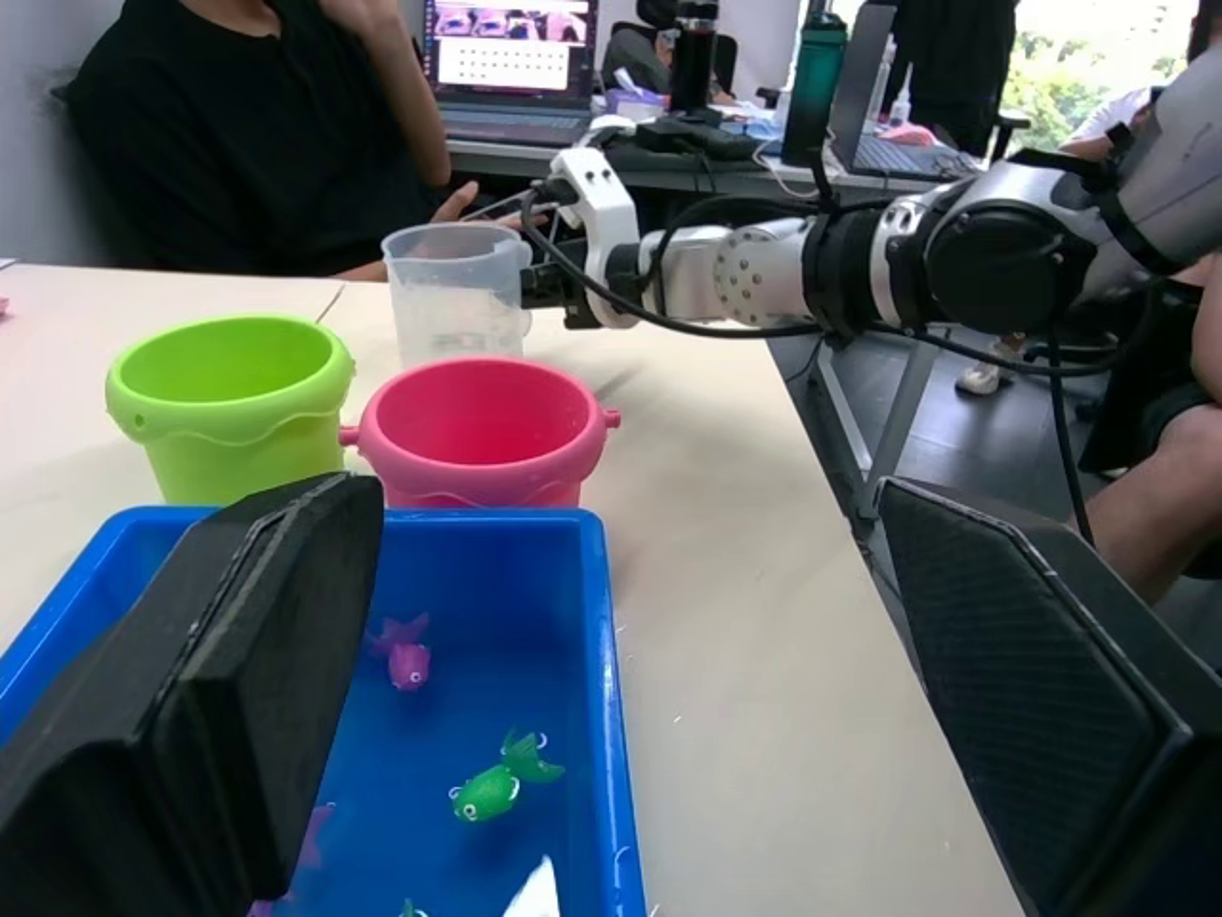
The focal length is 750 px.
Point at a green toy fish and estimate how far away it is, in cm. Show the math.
Position in the image: (485, 797)
Edges: (453, 808), (539, 751)
Apparent size = √((539 − 453)² + (808 − 751)²) = 103 px
Actual size ≈ 3.4 cm
Distance from the camera = focal length × actual size ÷ apparent size = 750 × 3.4 ÷ 103 = 24.8 cm
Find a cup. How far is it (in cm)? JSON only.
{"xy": [447, 415], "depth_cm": 38.7}
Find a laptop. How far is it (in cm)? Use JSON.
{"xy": [510, 67], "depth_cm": 130.2}
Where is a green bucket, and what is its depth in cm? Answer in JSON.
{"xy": [210, 425], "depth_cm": 33.0}
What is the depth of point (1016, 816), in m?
0.070
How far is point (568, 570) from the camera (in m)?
0.300
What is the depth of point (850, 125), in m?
1.173
